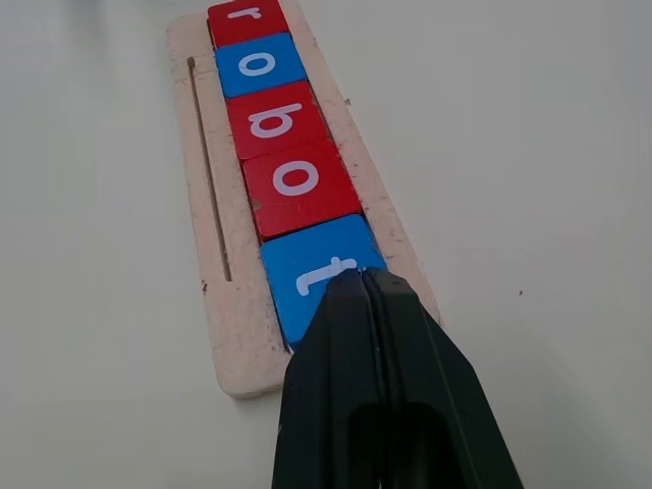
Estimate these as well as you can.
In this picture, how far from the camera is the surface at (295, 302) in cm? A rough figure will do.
11 centimetres.
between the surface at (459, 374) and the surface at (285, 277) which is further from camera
Farther: the surface at (285, 277)
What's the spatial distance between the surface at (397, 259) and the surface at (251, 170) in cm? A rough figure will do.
Roughly 5 centimetres in a straight line.
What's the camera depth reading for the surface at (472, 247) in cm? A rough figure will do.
Somewhere near 12 centimetres.
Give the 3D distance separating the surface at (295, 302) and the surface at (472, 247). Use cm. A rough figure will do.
I'd say 6 centimetres.
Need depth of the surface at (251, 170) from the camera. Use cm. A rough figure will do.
Roughly 13 centimetres from the viewpoint.
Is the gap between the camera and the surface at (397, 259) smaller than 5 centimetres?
no
